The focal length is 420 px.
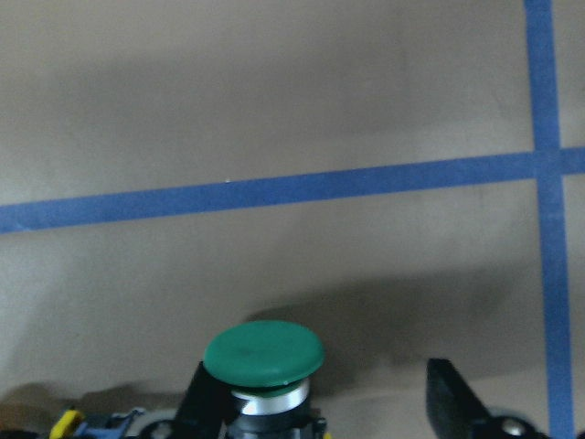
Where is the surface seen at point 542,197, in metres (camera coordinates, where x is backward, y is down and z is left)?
(-0.159, -0.008, -0.093)

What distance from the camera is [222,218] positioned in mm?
157

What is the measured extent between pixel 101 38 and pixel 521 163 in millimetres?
159

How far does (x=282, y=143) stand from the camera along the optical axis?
0.508ft

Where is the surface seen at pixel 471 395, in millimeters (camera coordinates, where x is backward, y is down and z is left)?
(-123, 52, -51)

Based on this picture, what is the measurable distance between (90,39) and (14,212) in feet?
0.225

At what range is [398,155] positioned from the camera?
0.156m

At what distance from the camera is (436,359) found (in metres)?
0.150

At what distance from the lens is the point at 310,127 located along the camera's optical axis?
0.507ft

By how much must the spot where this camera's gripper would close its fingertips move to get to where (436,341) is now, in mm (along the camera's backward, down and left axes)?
(-2, -11, -42)

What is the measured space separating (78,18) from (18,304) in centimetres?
10.6

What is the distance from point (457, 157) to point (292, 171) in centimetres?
6.2

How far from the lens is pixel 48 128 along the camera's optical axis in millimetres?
152

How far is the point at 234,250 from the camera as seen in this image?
15.8 centimetres

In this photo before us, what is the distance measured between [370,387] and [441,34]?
135 mm

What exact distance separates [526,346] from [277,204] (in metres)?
0.111

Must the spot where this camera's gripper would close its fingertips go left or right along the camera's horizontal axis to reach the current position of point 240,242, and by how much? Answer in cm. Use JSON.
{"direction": "left", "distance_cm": 3.3}

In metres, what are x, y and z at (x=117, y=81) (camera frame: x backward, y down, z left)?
(-0.151, -0.049, 0.064)

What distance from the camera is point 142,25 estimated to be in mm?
150

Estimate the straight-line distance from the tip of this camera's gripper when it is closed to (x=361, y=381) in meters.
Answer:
0.014

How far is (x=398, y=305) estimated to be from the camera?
161mm
